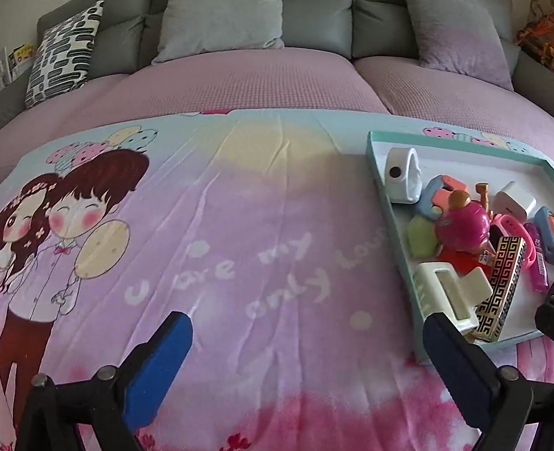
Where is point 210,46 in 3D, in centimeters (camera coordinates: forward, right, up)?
(67.4, -21.1, 52.7)

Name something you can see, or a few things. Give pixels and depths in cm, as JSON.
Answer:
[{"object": "tray", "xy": [383, 192], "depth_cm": 21.7}, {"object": "blanket", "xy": [240, 219], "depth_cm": 23.3}, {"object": "grey sofa", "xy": [316, 3], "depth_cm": 72.3}]

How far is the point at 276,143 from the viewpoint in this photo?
1.013ft

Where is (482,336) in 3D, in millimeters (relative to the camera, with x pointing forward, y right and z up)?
(131, 131, -71)

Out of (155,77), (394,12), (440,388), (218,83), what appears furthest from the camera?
(394,12)

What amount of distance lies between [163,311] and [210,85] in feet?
1.51

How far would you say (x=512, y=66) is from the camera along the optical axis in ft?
2.27

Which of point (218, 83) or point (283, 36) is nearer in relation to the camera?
point (218, 83)

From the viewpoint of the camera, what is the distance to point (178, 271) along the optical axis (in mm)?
200

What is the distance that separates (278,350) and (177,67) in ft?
2.39

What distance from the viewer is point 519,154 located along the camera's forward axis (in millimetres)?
254

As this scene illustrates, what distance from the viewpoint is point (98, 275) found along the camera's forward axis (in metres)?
0.20

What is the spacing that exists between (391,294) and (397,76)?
0.62 m

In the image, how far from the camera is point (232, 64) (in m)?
0.58

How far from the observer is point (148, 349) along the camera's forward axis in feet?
0.27

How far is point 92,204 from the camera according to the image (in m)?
0.25

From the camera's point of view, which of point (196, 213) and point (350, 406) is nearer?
point (350, 406)

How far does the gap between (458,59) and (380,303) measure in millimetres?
877
